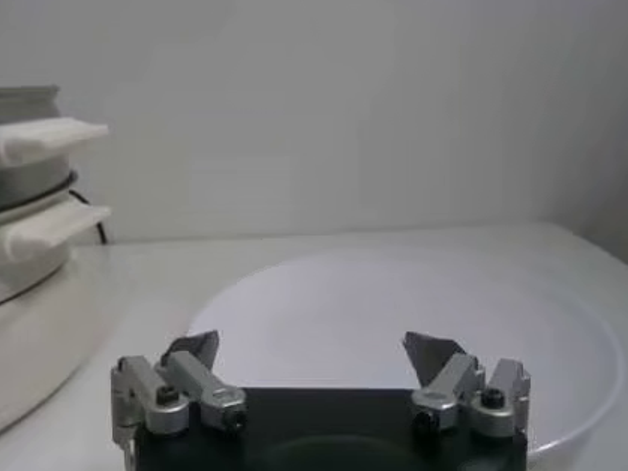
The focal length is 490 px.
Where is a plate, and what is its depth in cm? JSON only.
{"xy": [312, 320], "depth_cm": 43.3}
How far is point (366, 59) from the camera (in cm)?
59.9
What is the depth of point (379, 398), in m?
0.157
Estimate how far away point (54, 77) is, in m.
0.635
